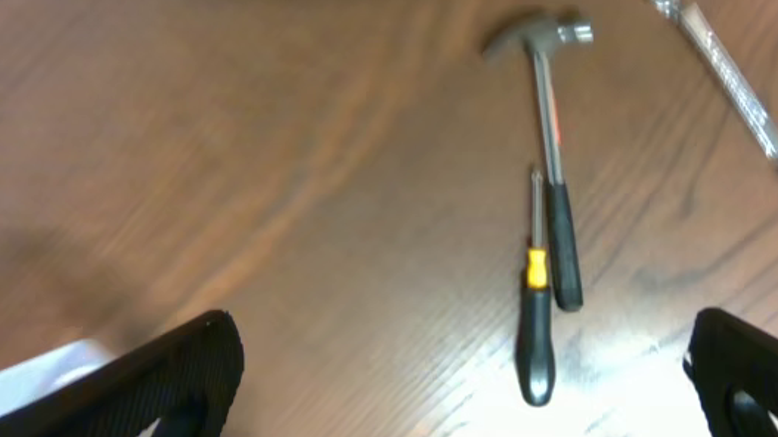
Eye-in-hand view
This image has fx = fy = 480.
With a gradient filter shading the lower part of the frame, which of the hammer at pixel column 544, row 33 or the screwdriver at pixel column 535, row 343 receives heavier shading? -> the screwdriver
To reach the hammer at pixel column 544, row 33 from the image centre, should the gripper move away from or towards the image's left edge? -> away from
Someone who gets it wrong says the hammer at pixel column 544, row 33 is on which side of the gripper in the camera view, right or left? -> left
